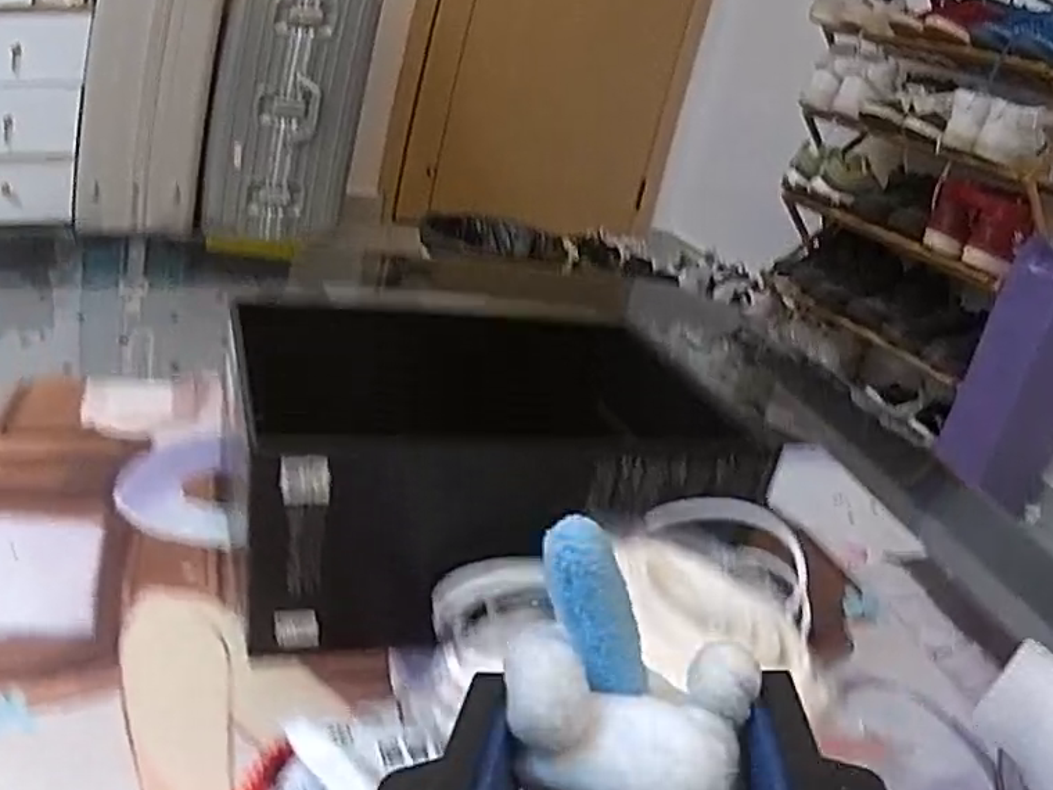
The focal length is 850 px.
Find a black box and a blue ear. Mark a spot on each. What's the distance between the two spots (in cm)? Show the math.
Black box: pixel (413, 446), depth ≈ 22.5 cm
Blue ear: pixel (589, 596), depth ≈ 11.1 cm
Gap in the image plane ≈ 5.9 cm
Depth gap = 22.5 − 11.1 = 11.4 cm
Total distance = √(gap in the image plane² + depth gap²) = √(5.9² + 11.4²) = 12.8 cm
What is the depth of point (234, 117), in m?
1.606
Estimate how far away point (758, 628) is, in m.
0.211
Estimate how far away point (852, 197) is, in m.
1.782
